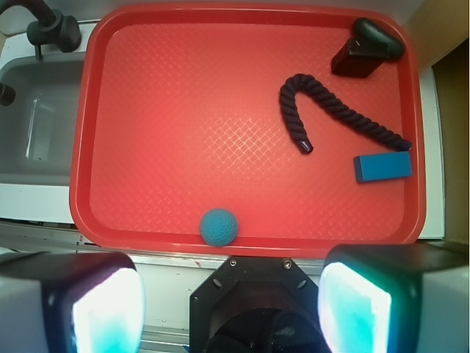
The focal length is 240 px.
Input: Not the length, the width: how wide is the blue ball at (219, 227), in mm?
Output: around 40 mm
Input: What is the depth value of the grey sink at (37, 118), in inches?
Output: around 11.6 in
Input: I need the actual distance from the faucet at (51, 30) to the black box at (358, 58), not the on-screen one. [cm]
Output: around 35.7 cm
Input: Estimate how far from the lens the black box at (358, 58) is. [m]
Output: around 0.252 m
